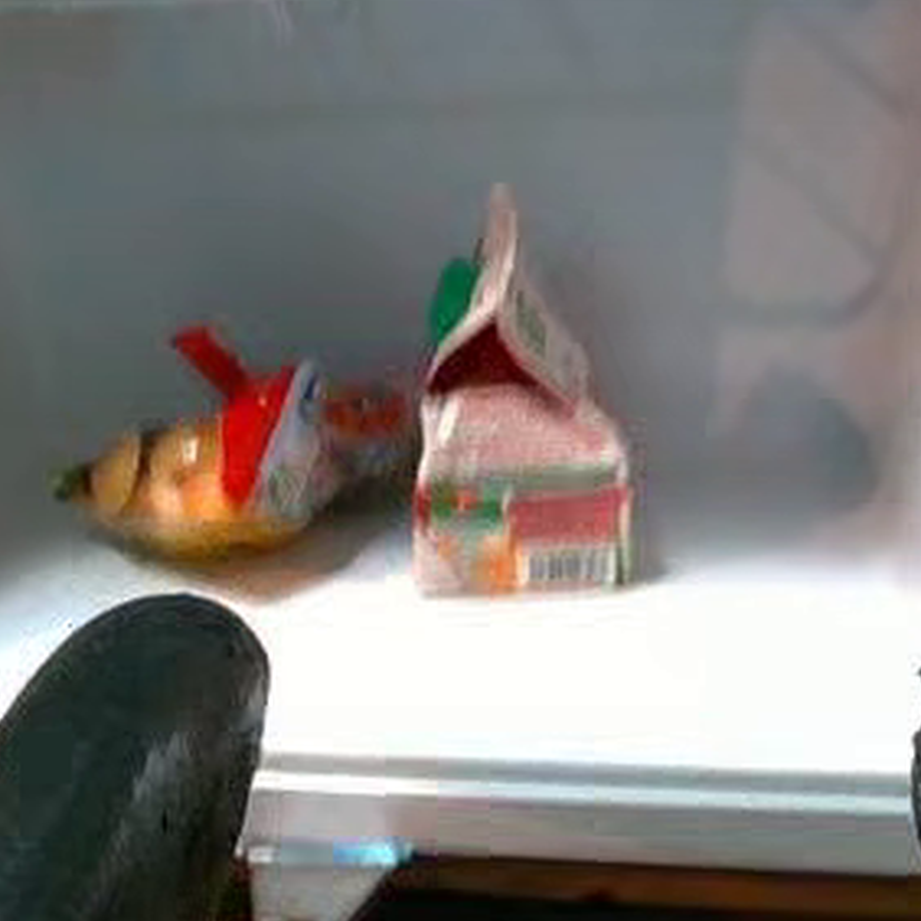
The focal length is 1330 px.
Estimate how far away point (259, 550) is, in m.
0.469
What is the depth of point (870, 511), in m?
0.464
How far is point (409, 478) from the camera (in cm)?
48.7
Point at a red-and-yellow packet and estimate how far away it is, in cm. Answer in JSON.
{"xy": [213, 471], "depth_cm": 43.0}
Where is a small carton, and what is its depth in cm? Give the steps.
Location: (514, 445)
Edge pixels: (524, 249), (524, 592)
Apparent size = 592 - 249 = 343 px
Real size ≈ 10.9 cm
Distance = focal length * real size / apparent size = 1330 * 10.9 / 343 = 42.3 cm
